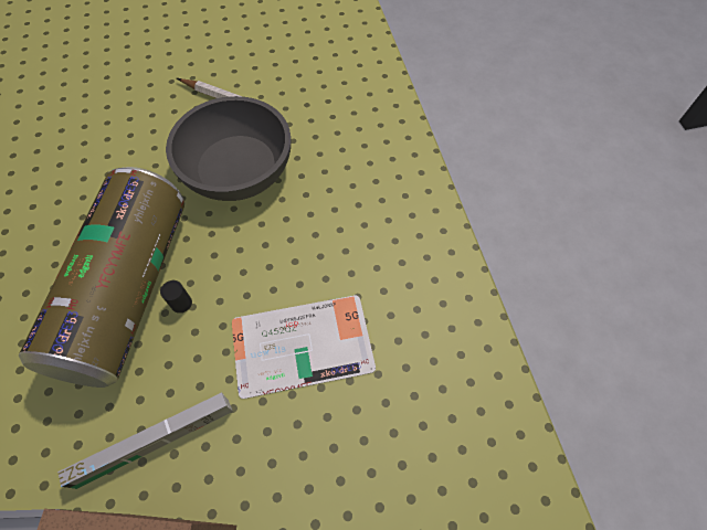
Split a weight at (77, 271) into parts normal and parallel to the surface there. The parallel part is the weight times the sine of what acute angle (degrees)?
8°

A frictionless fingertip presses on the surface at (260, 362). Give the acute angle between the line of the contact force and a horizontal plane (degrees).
90°

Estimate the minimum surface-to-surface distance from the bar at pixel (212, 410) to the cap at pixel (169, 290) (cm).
6.7 centimetres

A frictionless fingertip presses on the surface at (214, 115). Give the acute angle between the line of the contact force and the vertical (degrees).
73°

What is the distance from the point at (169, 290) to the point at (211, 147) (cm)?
13.4 centimetres

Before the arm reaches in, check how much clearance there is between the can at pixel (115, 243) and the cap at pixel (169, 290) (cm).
0.6 centimetres

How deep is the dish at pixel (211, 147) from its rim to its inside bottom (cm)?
2.7 centimetres

